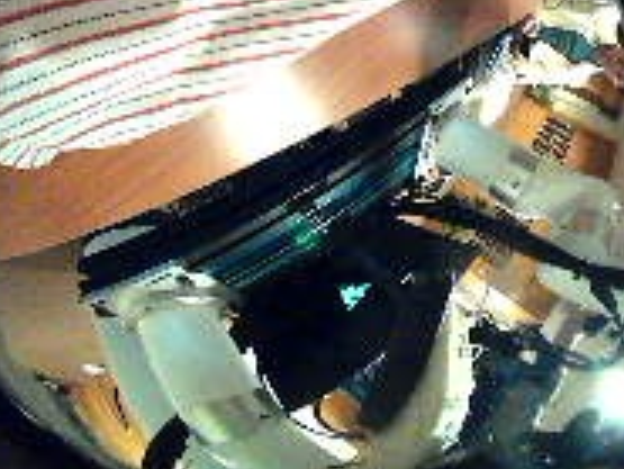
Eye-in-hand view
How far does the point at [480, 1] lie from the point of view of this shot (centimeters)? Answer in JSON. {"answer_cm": 11.9}
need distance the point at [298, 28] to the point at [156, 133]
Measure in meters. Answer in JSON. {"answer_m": 0.067}
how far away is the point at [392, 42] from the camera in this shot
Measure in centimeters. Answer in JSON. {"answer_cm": 10.5}
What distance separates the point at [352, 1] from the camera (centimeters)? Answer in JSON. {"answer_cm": 7.1}
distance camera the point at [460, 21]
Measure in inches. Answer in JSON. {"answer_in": 4.9}
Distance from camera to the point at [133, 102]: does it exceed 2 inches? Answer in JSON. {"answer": true}
